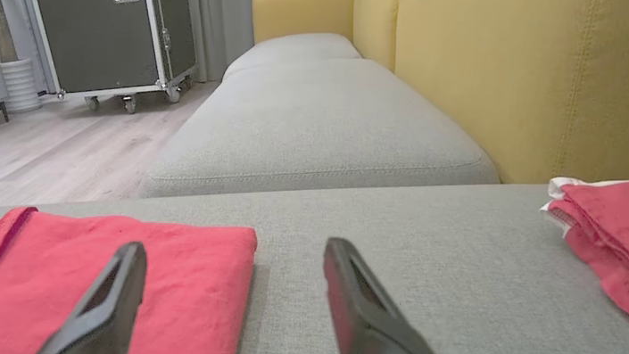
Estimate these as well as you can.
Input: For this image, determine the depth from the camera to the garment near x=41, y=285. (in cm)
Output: 23.8 centimeters
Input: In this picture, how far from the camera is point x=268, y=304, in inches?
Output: 11.0 inches
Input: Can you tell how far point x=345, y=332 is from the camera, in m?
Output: 0.089 meters
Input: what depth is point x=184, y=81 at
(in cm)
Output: 329.7 centimeters
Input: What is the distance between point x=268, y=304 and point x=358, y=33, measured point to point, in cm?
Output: 224.9 centimeters
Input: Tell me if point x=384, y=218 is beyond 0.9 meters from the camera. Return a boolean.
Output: False
